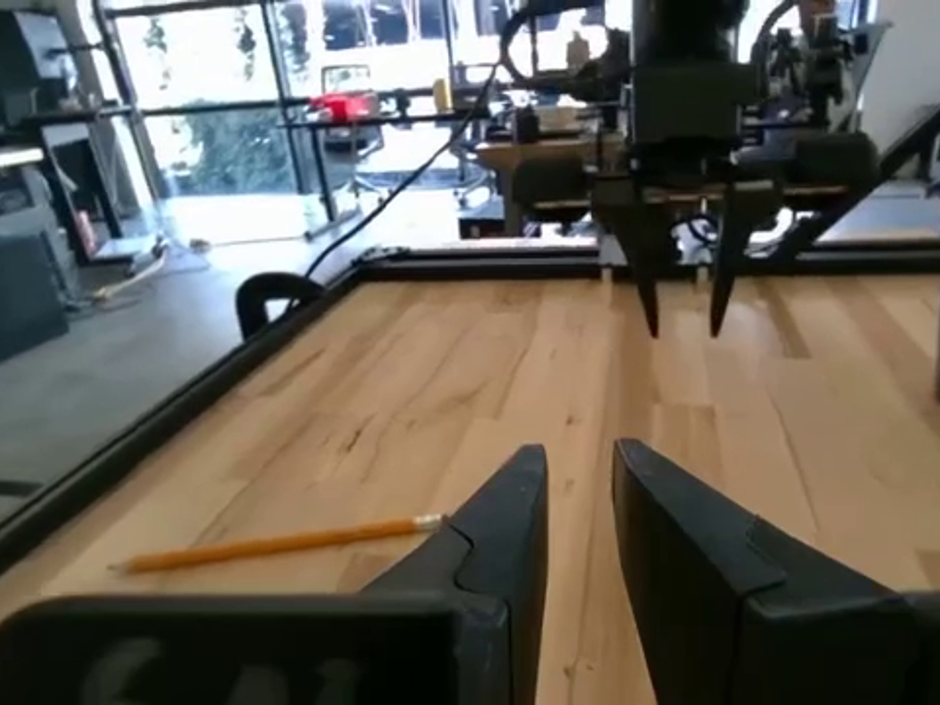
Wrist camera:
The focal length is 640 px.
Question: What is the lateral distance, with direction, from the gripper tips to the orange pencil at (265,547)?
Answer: I'd say 15.2 centimetres left.

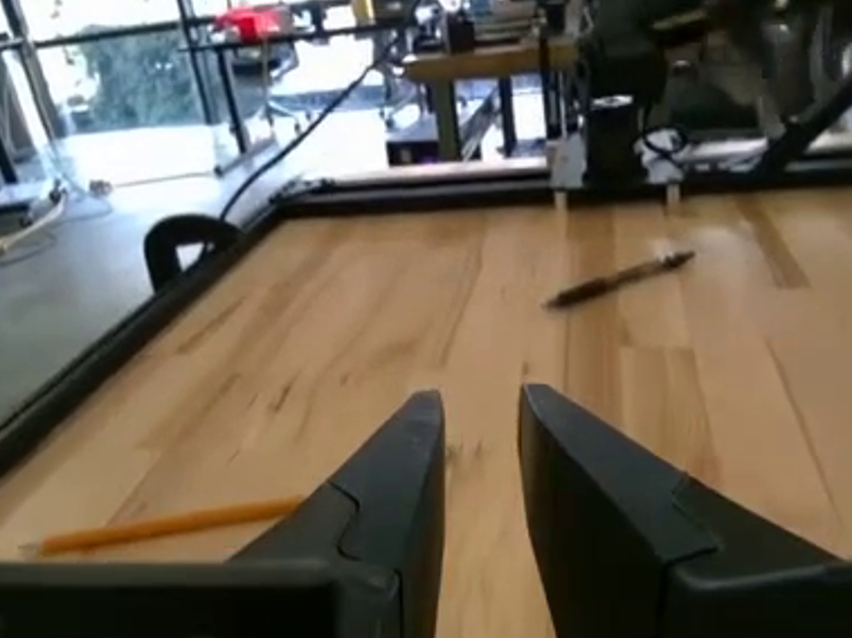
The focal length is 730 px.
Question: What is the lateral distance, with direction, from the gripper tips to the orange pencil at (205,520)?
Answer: I'd say 11.4 centimetres left.

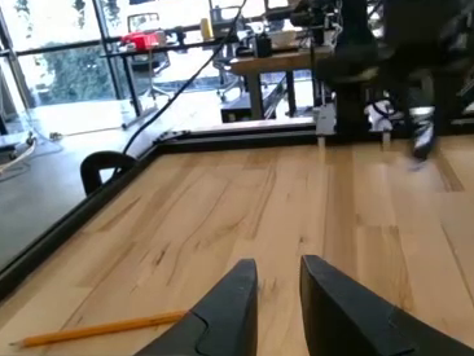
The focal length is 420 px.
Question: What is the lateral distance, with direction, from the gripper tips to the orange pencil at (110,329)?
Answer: I'd say 12.1 centimetres left.

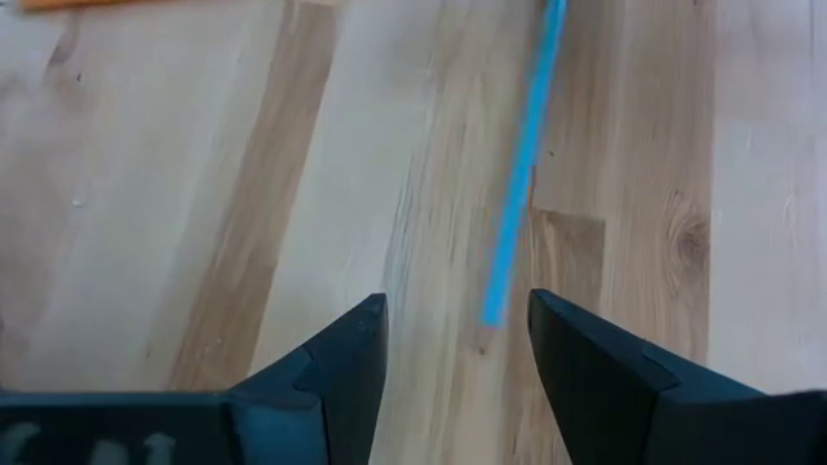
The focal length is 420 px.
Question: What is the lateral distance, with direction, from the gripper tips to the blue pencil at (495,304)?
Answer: I'd say 2.1 centimetres right.

